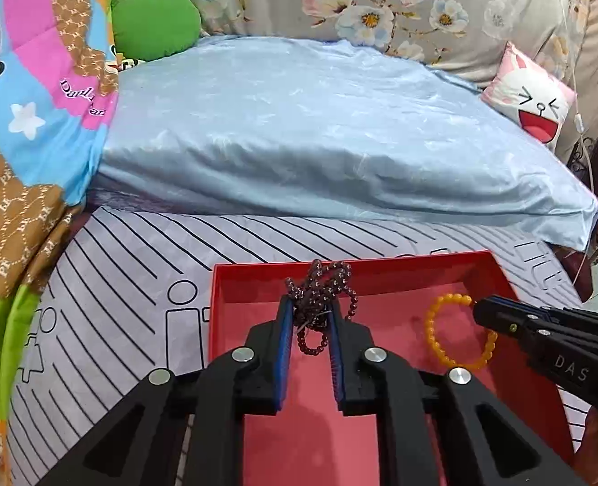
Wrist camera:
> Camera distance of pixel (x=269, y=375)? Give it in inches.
2.8
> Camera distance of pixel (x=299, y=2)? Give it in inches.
27.3
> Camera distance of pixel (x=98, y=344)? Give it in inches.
6.5
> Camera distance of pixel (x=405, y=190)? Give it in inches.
14.1
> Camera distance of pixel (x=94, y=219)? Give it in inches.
9.9
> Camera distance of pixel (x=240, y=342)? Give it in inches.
7.3
